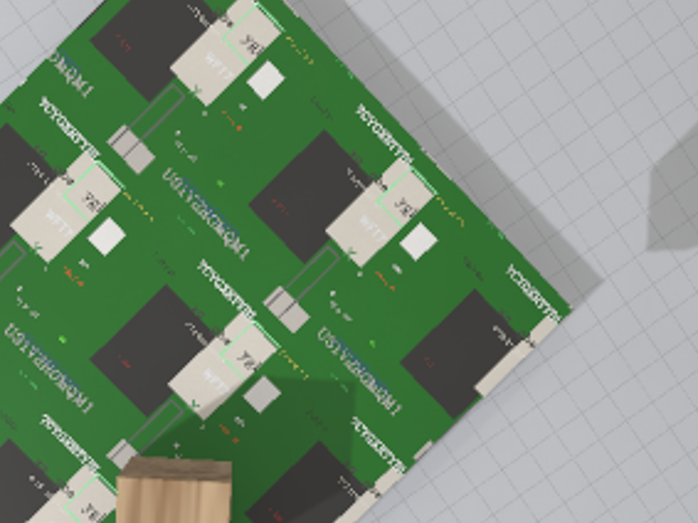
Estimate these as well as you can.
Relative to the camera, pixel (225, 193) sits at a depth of 21.5 centimeters.
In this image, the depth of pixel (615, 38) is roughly 24.2 centimeters.
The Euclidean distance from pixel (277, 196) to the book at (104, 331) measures 5.7 centimeters.
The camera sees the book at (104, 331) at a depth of 20.9 centimeters.
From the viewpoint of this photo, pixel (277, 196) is 21.7 centimeters away.
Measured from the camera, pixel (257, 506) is 21.2 centimeters away.
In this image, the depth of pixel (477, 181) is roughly 23.4 centimeters.
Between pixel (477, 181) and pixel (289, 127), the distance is 5.4 centimeters.
